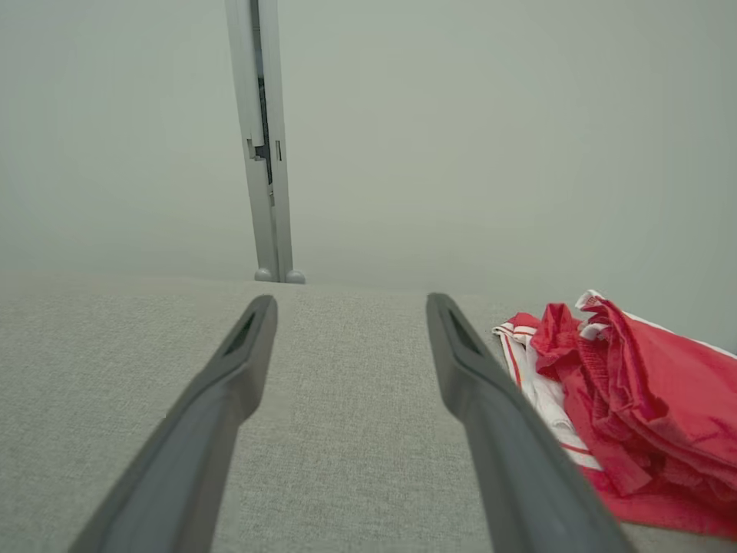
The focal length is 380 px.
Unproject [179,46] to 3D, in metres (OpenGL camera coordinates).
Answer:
(-0.321, 0.393, -0.614)

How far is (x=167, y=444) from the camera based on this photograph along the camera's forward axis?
62mm

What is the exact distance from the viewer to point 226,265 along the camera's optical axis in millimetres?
805

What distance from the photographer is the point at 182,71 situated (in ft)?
2.08

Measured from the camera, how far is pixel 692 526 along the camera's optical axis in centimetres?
22.8

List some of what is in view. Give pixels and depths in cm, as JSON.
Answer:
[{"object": "garment", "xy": [675, 415], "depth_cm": 21.1}]

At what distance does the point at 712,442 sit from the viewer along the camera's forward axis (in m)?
0.21

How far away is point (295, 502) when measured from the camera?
22.7 centimetres

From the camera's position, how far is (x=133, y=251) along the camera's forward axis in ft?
2.65

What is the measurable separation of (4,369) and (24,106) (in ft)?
2.18

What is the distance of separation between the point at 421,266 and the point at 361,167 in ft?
0.75

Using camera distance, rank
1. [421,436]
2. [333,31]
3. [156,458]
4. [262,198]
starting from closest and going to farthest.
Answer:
[156,458] → [421,436] → [333,31] → [262,198]

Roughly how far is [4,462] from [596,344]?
1.412 ft

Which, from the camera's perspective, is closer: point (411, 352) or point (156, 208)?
point (411, 352)

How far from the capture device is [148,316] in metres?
0.39

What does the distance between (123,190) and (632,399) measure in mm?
873

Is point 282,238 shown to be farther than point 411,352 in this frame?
Yes

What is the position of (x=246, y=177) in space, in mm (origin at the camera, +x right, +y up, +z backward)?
(-234, 190, -711)
